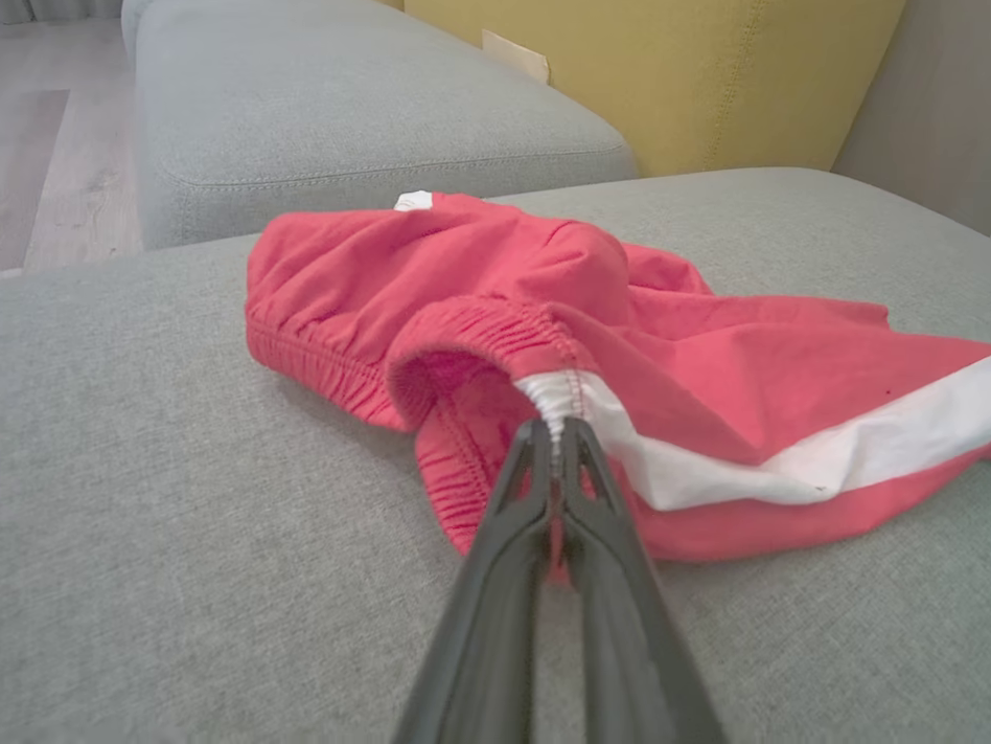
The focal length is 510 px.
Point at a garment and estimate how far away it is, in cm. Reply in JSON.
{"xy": [466, 316], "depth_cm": 11.3}
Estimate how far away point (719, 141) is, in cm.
64.1
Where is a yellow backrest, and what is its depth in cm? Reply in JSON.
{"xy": [722, 72], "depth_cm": 59.5}
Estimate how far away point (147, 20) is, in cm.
91.2
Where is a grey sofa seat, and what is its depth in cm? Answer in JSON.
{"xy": [174, 562], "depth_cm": 14.5}
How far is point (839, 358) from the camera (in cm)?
20.4
